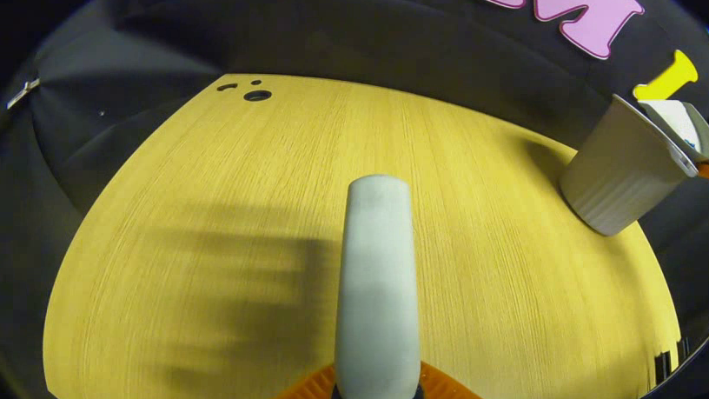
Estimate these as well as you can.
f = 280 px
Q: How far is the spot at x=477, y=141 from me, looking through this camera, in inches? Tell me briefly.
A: 18.4 in from the camera.
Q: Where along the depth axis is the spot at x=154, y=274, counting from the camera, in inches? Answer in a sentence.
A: That's 8.2 in.
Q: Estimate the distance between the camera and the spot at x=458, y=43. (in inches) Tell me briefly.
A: Depth: 17.1 in.
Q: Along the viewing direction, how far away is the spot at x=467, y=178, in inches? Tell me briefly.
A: Estimated at 14.9 in.
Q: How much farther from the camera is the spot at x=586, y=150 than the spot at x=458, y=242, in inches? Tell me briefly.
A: by 2.6 in
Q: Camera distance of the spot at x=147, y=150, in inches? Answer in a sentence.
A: It's about 12.8 in away.
